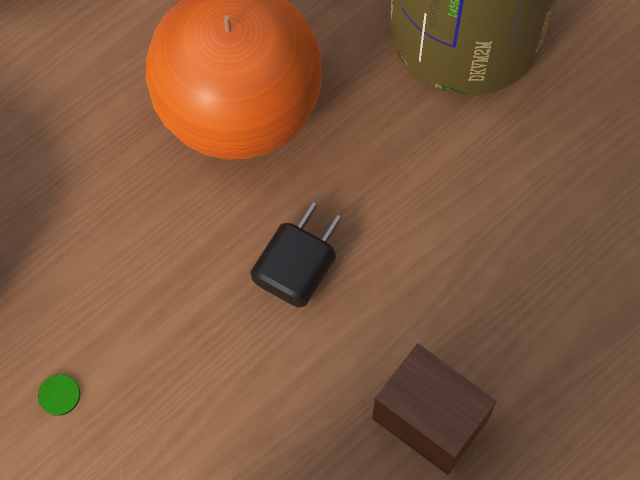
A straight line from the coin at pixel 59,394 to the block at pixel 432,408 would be 16 centimetres long.
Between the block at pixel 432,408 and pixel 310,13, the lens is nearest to the block at pixel 432,408.
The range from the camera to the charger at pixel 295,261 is 59 centimetres.
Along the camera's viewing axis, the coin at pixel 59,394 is 59 centimetres out.
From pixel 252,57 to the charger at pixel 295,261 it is 9 centimetres.
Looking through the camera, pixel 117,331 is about 60 centimetres away.
